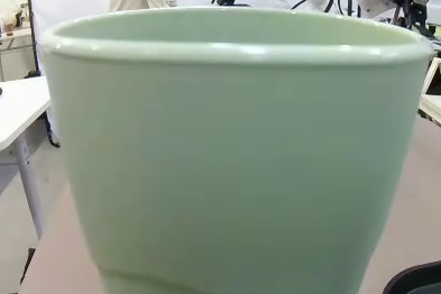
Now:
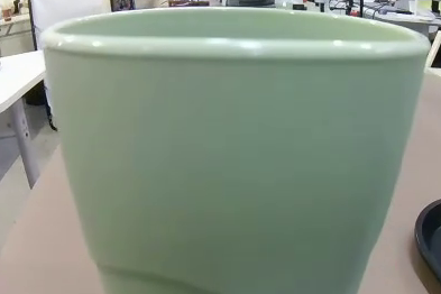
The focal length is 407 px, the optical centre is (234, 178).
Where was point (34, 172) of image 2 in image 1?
[34, 196]
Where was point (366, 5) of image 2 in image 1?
hidden
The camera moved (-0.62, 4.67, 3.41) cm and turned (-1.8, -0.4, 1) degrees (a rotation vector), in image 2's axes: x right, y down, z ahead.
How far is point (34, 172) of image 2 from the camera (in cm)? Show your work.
Match in image 1: (34, 196)
Lens distortion: too large to triangulate
Estimated depth ≈ 96.9 cm
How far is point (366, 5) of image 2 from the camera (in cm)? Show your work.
Match in image 1: hidden, so can't triangulate
Estimated depth ≈ 213.4 cm
